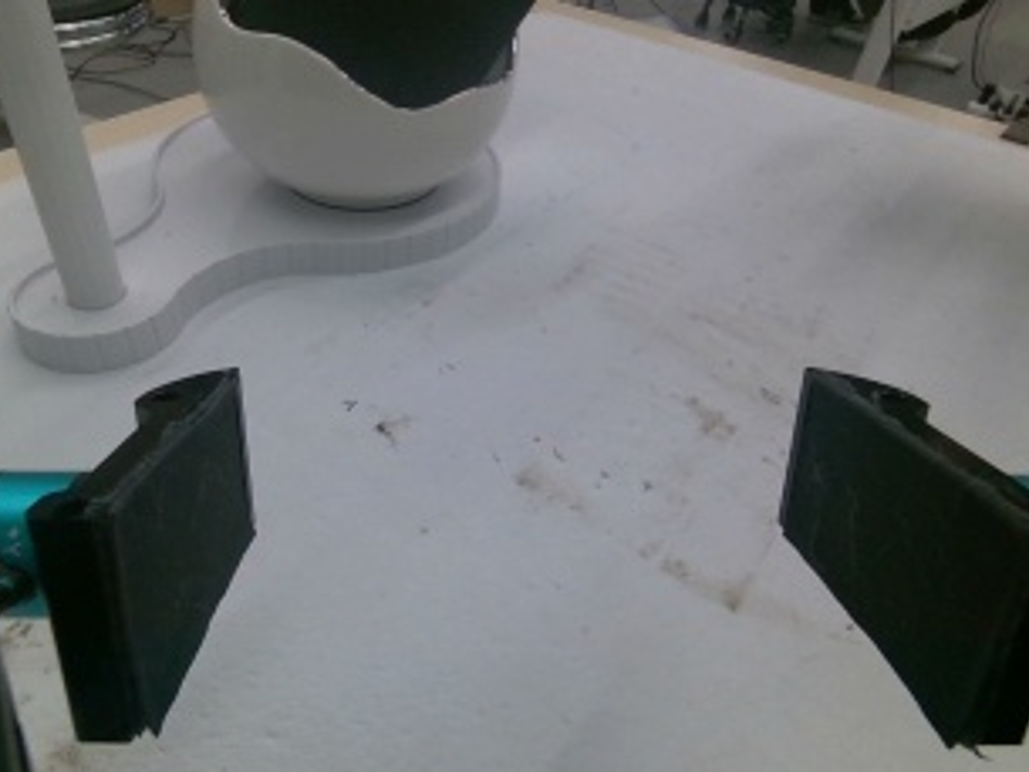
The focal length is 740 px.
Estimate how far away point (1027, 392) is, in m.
0.289
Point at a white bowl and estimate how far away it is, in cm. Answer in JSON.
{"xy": [359, 153], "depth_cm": 28.5}
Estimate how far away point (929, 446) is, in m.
0.082
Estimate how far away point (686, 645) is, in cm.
19.5
